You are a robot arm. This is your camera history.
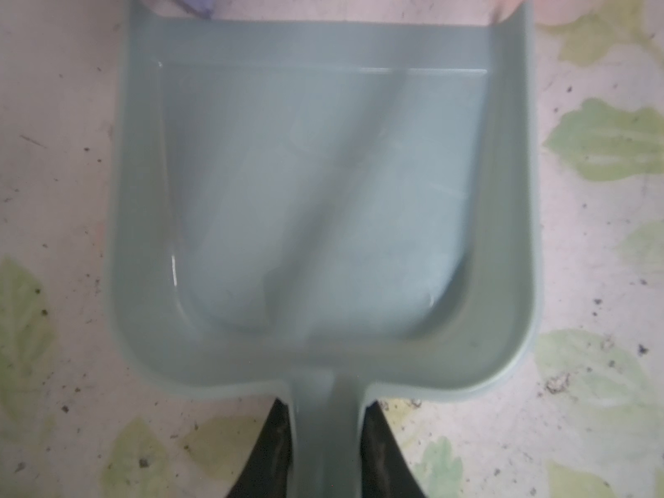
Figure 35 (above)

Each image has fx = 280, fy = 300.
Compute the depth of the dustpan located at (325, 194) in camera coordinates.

about 3.8 in

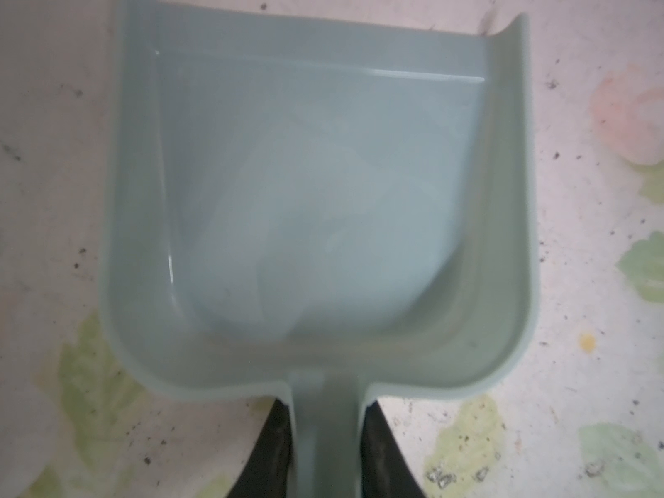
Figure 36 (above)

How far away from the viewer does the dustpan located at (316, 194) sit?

about 3.8 in

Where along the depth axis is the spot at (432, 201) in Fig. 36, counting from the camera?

about 4.0 in

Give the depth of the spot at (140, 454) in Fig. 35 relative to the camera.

about 4.0 in

